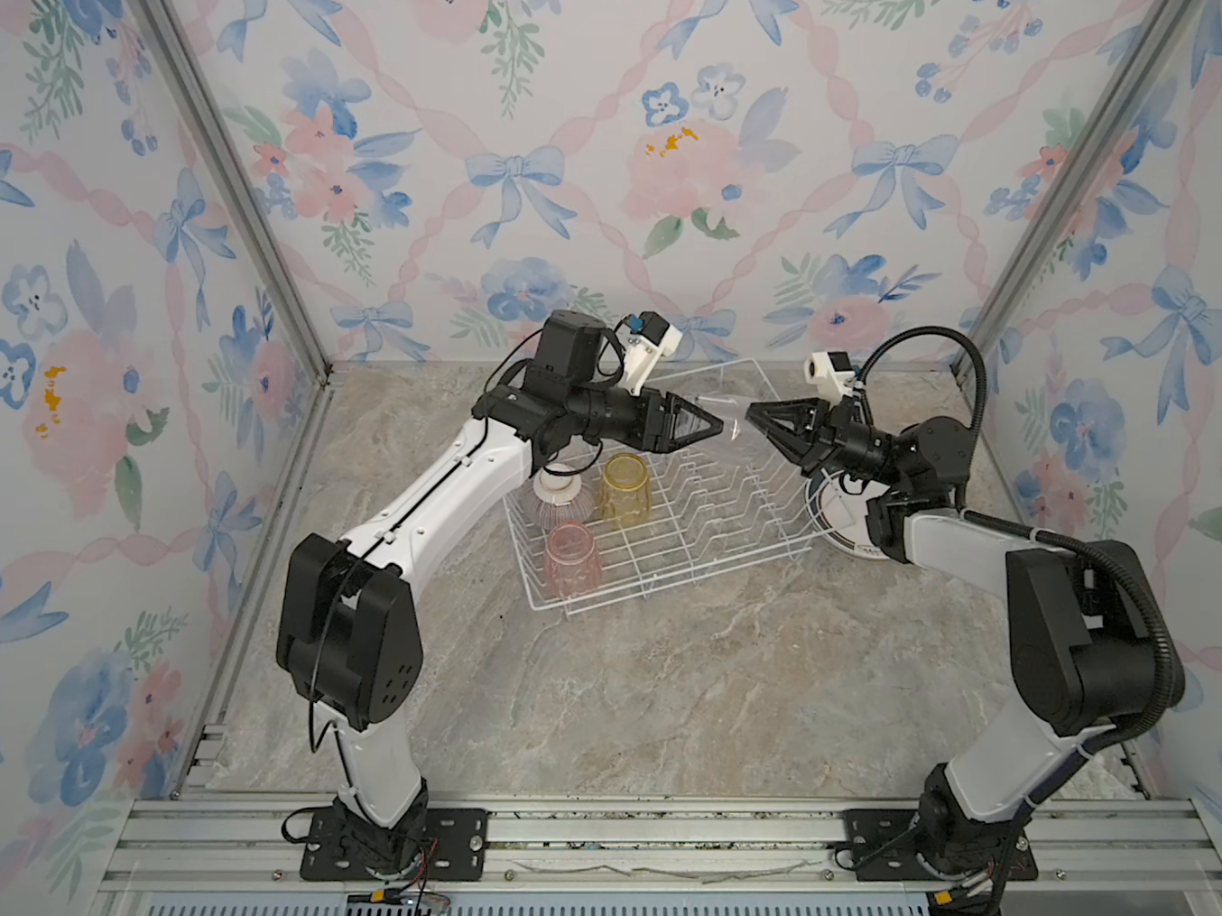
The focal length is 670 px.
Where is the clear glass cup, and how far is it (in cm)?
(797, 617), 92.5 cm
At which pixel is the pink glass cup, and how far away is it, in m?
(572, 566), 0.871 m
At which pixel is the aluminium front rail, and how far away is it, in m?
(554, 874), 0.742 m
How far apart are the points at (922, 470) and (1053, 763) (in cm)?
27.3
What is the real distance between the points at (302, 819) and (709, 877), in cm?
45.9
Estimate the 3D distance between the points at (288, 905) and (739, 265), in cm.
103.7
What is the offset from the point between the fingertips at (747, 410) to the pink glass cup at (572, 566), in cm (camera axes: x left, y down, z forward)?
20.5, 19.8, 9.7
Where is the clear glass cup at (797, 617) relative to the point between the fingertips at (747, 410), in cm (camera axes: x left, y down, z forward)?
-10.1, 27.9, 15.2
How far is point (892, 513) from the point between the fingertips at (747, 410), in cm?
19.0
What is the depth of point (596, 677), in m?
0.879
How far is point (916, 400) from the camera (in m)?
1.182
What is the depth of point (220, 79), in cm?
88.2
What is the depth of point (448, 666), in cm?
88.8
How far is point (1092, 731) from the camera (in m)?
0.513
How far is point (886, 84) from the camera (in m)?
0.887
